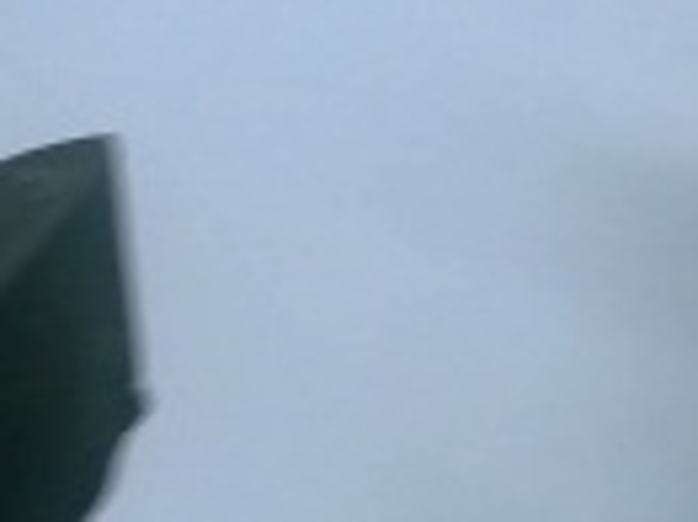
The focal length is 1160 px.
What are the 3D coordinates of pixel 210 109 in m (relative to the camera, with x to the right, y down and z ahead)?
(-0.032, -0.036, 0.277)

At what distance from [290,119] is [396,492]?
0.304ft

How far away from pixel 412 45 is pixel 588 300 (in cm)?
7.8

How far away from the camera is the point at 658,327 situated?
8.64 inches

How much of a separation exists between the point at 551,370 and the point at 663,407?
2.3 centimetres

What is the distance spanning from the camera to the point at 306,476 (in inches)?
8.98

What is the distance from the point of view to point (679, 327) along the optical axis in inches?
8.59

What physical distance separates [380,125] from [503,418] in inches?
2.98

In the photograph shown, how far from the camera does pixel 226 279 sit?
10.00 inches

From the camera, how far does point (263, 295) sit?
249 mm

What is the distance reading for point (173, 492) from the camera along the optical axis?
23.5cm

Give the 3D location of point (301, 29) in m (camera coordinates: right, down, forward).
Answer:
(-0.011, -0.056, 0.280)

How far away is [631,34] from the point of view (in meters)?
0.252

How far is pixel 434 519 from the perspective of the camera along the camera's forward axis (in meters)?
0.217

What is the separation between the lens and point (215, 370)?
24.5 centimetres

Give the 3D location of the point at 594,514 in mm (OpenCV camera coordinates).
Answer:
(45, 46, 208)
